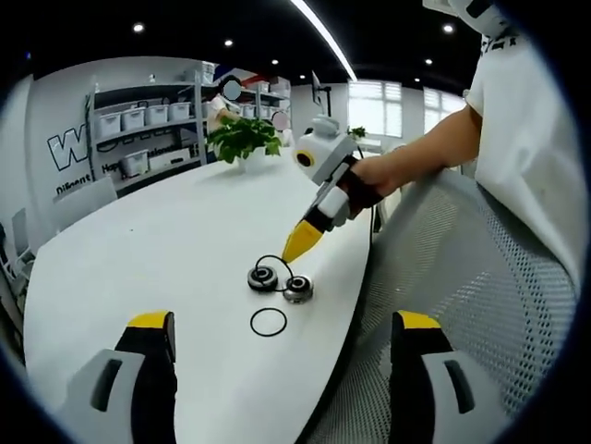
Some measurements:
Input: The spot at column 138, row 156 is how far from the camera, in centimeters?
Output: 166.0 centimeters.
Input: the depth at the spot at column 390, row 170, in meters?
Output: 0.239 meters.
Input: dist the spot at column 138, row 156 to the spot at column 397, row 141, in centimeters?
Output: 586.1 centimeters.
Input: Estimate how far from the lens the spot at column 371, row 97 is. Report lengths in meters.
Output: 4.407 meters.
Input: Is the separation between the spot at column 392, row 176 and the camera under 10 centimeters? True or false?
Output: False.
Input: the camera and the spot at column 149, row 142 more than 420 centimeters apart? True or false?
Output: False.
